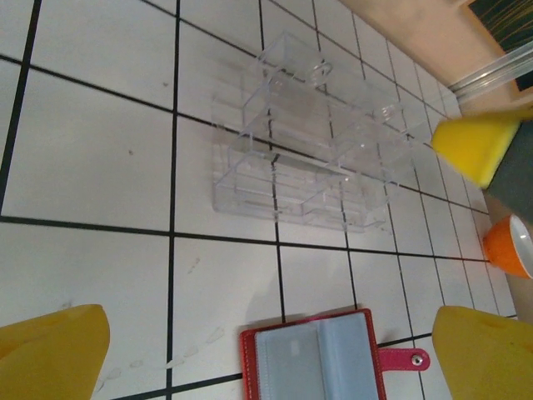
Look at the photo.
Is the tray at <275, 153> less than 20 centimetres from where the fingers end? No.
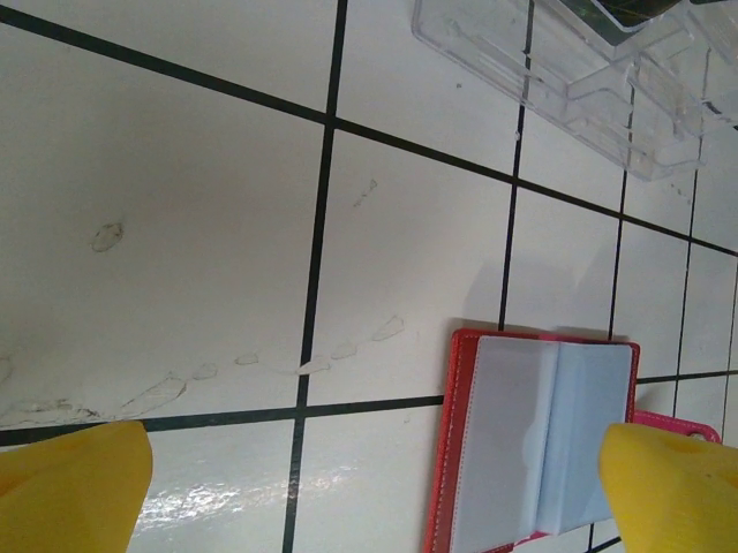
Is the open card holder at <542, 438> less than 23 centimetres from where the fingers end? Yes.
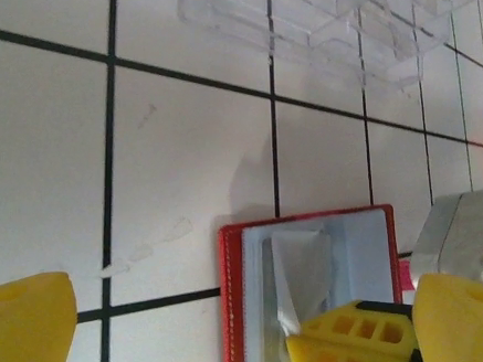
Is the card holder at <311, 249> less than 8 centimetres from where the fingers end? No.
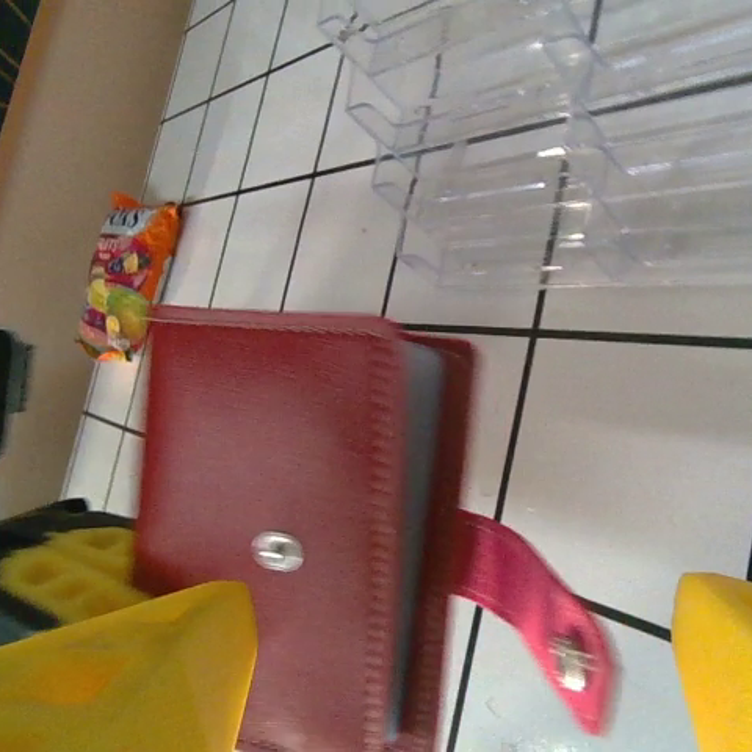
Is the wallet at <282, 502> less than 10 centimetres from where the fingers end? Yes.
